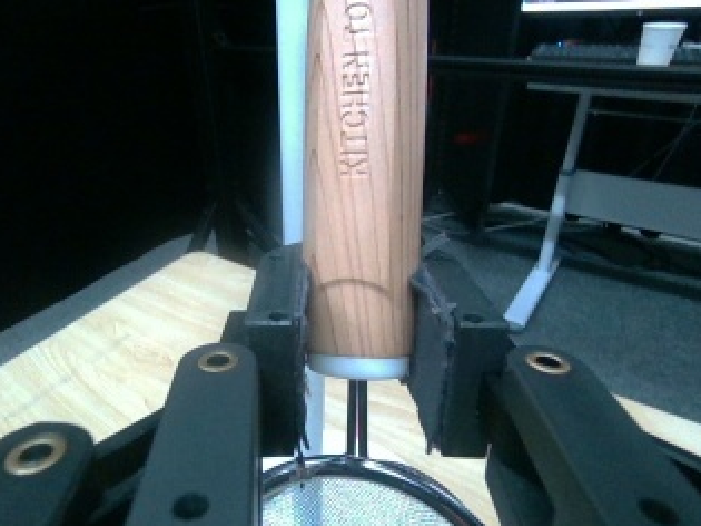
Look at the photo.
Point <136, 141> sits 1489 mm from the camera.
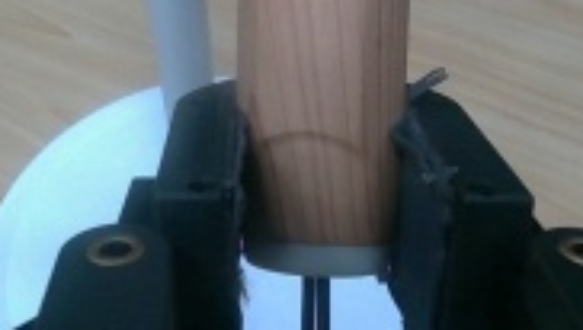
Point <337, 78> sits 92 mm from the camera.
